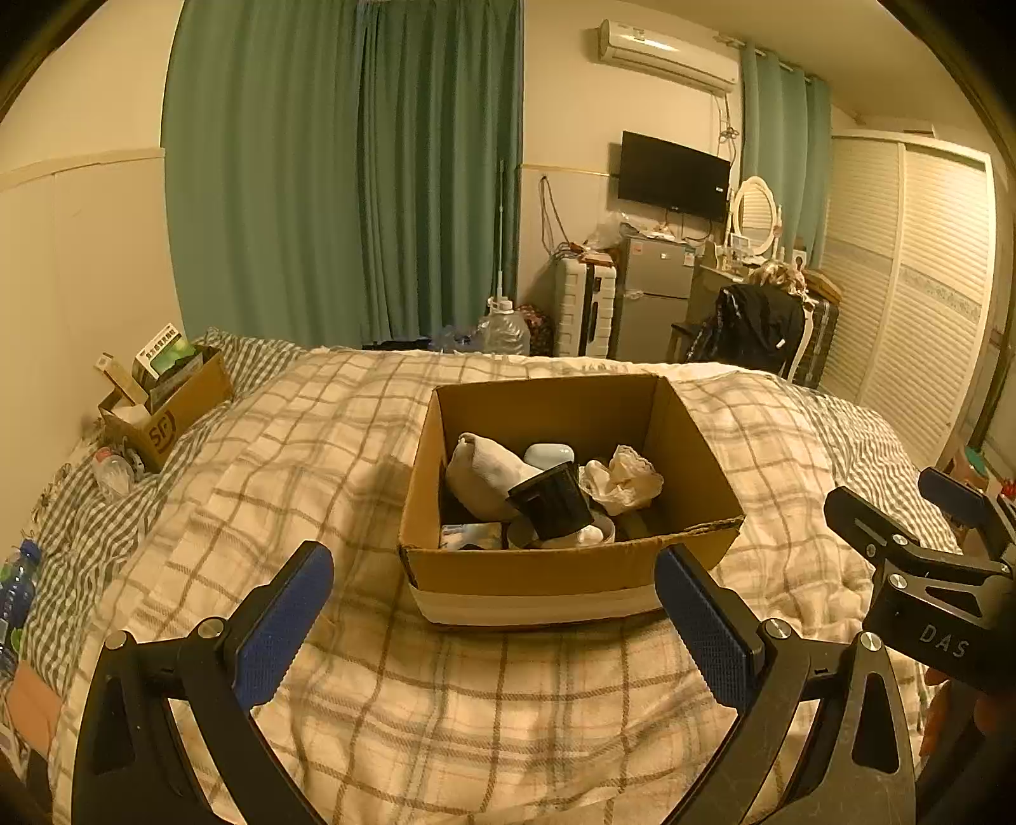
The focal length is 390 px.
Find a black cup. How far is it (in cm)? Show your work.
Pixel: (551, 501)
Edge pixels: (539, 474), (566, 535)
Apparent size = √((566 − 539)² + (535 − 474)²) = 67 px
True size ≈ 5.0 cm
Depth = focal length × true size ÷ apparent size = 390 × 5.0 ÷ 67 = 29.1 cm
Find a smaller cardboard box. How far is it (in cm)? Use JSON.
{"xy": [168, 406], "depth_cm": 41.3}
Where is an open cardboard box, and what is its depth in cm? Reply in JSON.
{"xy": [571, 574], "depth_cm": 21.2}
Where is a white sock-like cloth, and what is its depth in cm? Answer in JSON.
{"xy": [486, 475], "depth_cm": 31.3}
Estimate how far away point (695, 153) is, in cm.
163.4
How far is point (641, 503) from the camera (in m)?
0.303
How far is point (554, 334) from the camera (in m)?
2.106
